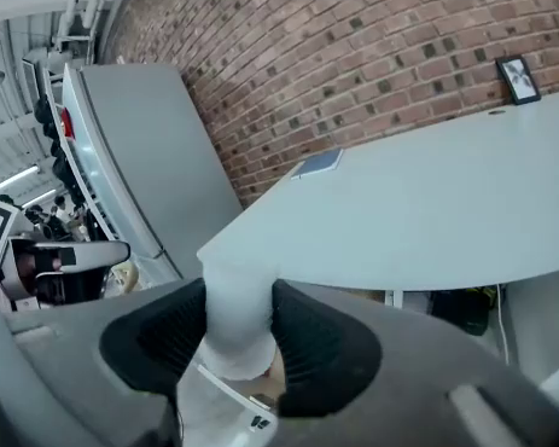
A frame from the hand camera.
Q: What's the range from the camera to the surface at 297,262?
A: about 29.1 cm
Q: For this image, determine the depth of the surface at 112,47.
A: about 72.1 cm
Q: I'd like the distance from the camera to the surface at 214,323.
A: about 10.7 cm
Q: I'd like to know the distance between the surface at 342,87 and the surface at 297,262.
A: about 61.8 cm
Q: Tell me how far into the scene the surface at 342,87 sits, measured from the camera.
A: about 53.9 cm
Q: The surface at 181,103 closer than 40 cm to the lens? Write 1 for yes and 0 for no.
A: 0
